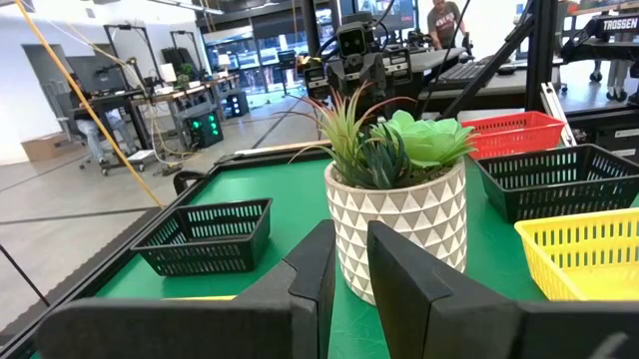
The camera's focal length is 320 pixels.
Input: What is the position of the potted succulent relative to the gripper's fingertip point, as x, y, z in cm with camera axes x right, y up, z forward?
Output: (4.8, 2.6, 15.3)
